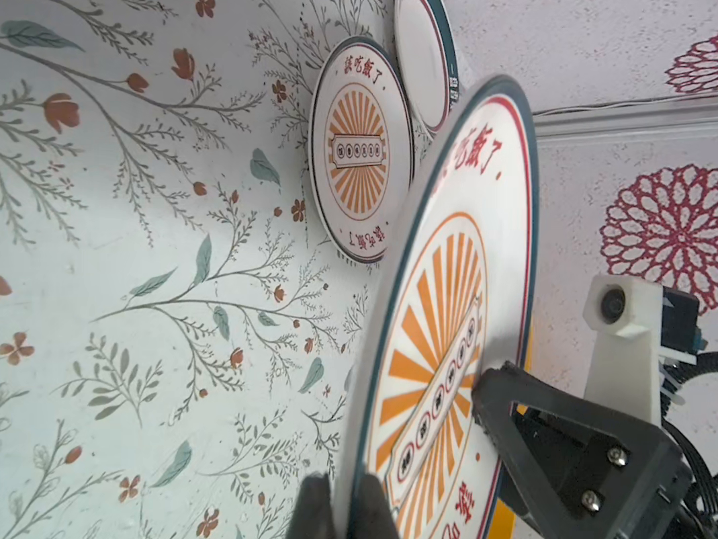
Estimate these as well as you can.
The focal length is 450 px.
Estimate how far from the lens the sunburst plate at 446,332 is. Around 0.157 meters.
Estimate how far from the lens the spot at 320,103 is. Around 0.332 meters.
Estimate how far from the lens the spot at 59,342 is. Around 0.198 meters.
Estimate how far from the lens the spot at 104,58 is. Around 0.205 meters.
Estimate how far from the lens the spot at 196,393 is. Around 0.268 meters.
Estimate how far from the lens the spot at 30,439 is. Around 0.192 meters.
